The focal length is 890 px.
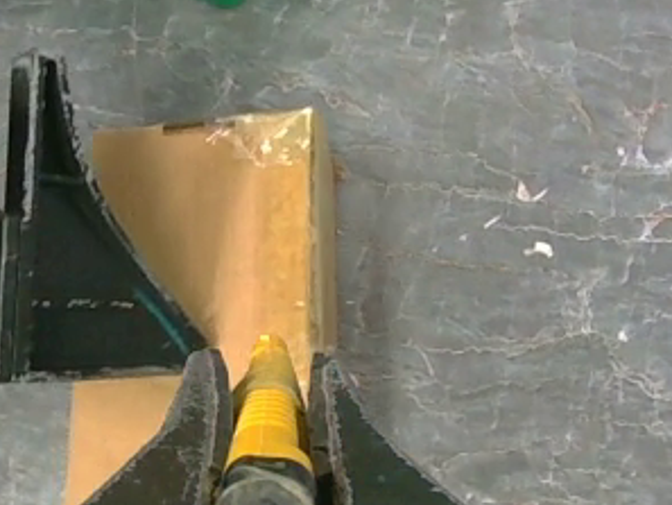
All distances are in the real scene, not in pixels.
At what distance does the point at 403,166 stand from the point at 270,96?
0.235 feet

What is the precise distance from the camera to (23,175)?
0.258 meters

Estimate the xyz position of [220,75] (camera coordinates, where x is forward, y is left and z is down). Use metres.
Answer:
(0.412, 0.054, -0.082)

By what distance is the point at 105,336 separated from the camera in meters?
0.286

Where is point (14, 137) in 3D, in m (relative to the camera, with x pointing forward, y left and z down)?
(0.263, 0.097, -0.035)

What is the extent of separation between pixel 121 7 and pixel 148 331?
20.6 centimetres

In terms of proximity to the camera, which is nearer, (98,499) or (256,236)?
(98,499)

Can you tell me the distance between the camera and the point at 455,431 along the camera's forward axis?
0.346 meters

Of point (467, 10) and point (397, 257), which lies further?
point (467, 10)

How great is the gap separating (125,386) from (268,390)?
0.209 meters

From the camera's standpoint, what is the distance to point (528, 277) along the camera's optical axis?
358 mm

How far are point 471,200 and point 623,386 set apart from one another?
95 millimetres

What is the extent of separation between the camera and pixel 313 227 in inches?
12.82

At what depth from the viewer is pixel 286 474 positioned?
0.093m

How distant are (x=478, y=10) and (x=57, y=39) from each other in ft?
0.673

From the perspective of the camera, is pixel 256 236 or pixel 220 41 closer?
pixel 256 236

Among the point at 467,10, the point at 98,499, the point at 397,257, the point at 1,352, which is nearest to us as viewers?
the point at 98,499

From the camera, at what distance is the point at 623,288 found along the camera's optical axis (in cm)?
35.1

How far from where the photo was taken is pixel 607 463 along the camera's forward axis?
33.2 cm

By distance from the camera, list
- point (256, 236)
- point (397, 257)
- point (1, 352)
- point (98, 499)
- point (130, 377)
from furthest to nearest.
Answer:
point (397, 257), point (256, 236), point (130, 377), point (1, 352), point (98, 499)

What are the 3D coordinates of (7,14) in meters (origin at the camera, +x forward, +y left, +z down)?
(0.447, 0.168, -0.122)

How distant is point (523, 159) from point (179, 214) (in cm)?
14.4

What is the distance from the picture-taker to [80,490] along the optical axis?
0.313 m
